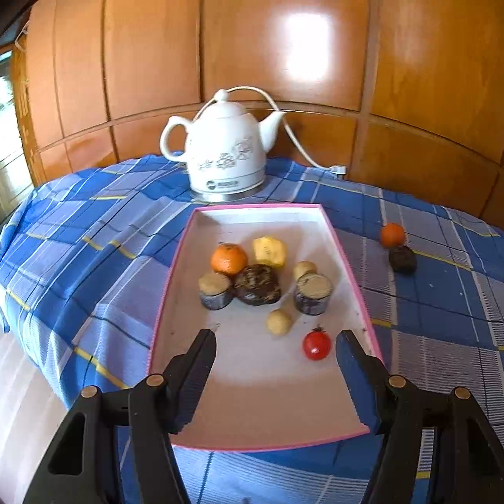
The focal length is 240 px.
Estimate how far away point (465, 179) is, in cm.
41.5
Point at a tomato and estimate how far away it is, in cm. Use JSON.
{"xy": [316, 343], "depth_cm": 19.0}
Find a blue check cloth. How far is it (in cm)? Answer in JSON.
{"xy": [81, 258], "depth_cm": 28.7}
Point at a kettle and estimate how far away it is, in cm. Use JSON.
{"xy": [226, 147], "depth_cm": 34.7}
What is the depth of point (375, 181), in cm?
51.0
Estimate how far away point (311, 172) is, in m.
0.518
